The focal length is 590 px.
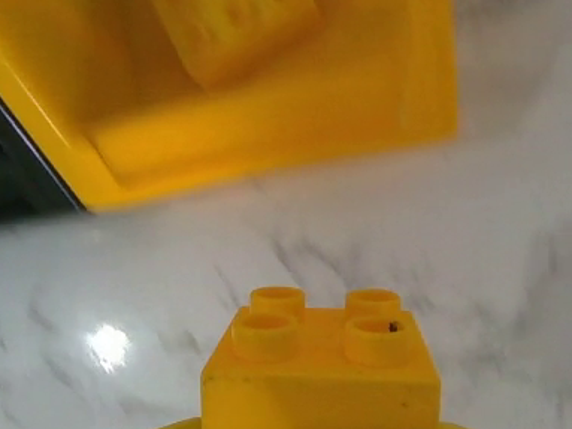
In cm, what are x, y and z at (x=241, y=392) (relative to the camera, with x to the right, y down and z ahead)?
(-0.6, 2.3, 7.6)

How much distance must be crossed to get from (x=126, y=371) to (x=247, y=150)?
0.328 feet

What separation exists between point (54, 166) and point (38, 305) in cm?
7.6

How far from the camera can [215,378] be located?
0.077 meters

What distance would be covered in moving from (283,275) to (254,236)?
0.017 meters

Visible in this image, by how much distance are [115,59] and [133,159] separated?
56 mm

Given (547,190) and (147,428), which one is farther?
(147,428)

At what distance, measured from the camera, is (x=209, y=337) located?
0.213 metres

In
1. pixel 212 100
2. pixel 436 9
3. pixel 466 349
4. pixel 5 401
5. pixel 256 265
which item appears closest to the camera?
pixel 436 9

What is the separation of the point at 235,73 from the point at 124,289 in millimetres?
89

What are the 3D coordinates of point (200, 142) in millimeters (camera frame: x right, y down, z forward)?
(-25, -21, 178)

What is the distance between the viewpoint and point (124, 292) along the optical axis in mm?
223

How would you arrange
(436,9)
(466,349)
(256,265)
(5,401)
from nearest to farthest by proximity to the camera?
(436,9) → (466,349) → (256,265) → (5,401)

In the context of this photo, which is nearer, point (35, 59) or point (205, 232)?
point (35, 59)

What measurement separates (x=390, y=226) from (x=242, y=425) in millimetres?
132

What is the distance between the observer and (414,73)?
0.158 meters

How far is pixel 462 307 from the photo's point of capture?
192 millimetres

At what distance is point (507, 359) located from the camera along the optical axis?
0.616ft

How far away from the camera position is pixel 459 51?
0.654 feet

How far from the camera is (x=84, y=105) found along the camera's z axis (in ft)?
0.625

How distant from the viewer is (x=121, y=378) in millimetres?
220

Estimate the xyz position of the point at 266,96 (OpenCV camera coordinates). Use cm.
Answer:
(-0.5, -3.3, 16.8)

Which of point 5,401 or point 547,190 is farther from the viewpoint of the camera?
point 5,401
